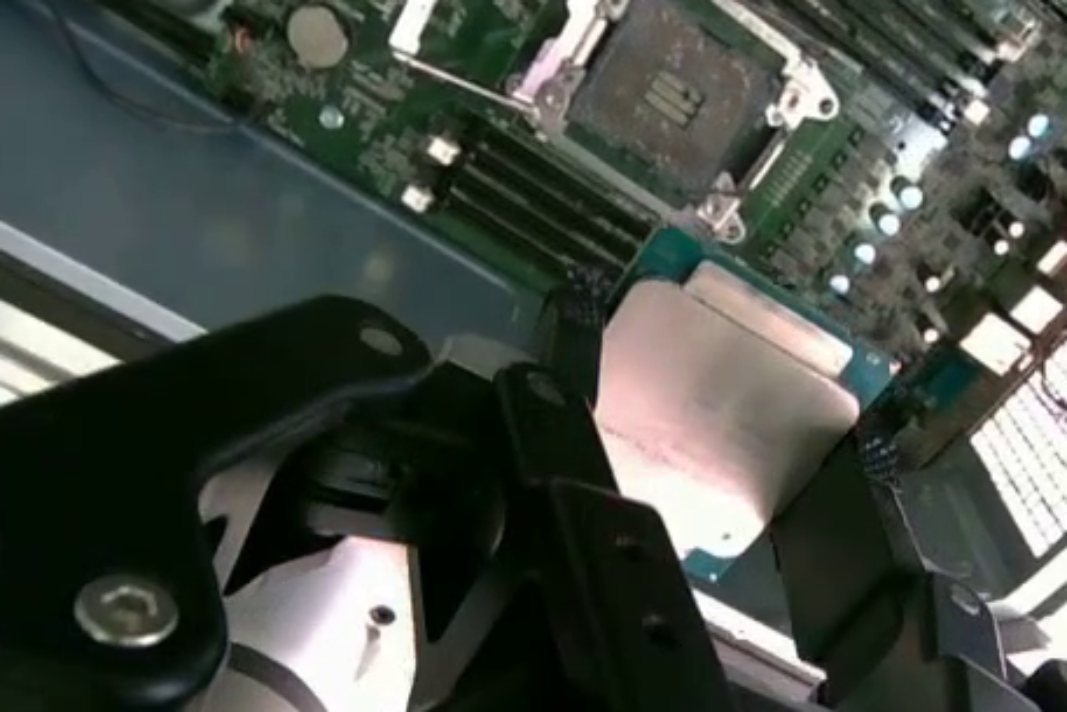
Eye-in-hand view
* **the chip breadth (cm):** 5.7
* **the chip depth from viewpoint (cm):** 32.8
